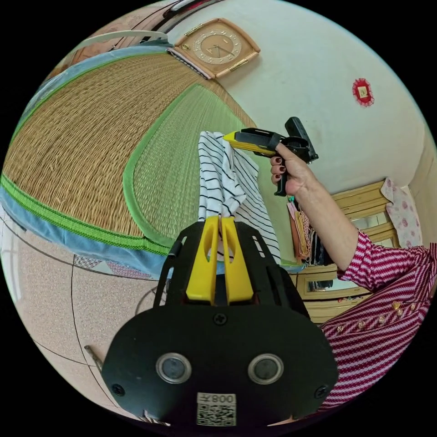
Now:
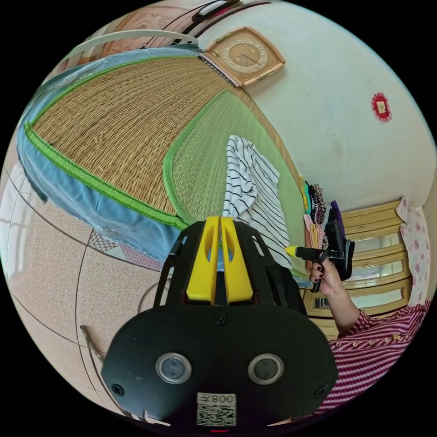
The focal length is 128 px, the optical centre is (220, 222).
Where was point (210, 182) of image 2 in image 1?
[180, 189]
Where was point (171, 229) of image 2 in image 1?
[142, 252]
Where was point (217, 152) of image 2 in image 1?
[186, 153]
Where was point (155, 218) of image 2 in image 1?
[121, 244]
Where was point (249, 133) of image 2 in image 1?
[223, 126]
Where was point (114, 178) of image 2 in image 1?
[72, 208]
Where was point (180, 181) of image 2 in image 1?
[144, 196]
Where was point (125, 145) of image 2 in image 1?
[80, 166]
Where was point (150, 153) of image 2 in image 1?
[108, 169]
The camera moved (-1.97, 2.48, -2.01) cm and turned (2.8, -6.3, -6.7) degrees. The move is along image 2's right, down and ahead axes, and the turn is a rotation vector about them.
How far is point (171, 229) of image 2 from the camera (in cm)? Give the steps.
In image 1: (142, 252)
Lens distortion: too large to triangulate
Estimated depth ≈ 17.4 cm
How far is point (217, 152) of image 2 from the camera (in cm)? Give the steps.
In image 1: (186, 153)
Lens distortion: too large to triangulate
Estimated depth ≈ 26.9 cm
